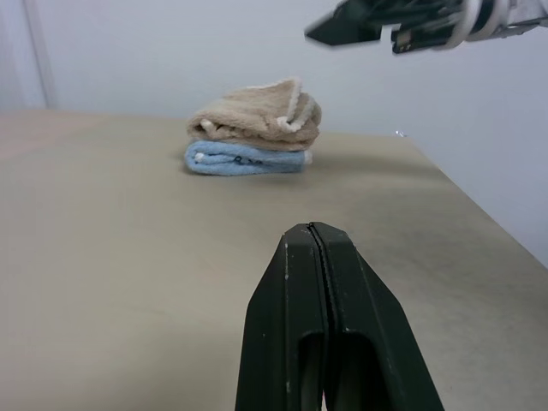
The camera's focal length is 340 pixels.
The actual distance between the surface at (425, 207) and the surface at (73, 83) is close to 79.6 centimetres.
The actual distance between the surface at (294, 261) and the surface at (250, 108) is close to 37.6 centimetres.
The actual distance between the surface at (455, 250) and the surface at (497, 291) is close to 4.9 centimetres.
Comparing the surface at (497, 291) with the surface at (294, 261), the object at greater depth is the surface at (497, 291).
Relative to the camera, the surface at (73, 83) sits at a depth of 76.0 centimetres.
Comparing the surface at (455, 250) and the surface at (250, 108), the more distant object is the surface at (250, 108).
